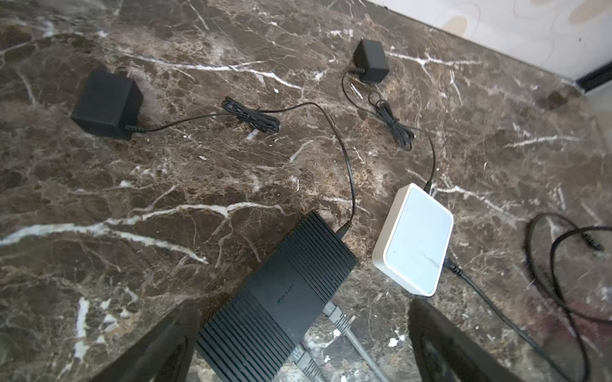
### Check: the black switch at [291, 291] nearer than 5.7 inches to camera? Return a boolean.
False

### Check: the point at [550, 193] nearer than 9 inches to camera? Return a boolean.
False

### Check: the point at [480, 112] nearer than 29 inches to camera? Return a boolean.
True

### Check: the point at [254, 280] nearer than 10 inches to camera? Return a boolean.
True

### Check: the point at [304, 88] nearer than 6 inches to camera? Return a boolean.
False

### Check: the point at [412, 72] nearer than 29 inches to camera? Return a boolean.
True

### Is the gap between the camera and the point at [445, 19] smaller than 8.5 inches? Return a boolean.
False

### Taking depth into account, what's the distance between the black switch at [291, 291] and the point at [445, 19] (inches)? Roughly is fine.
23

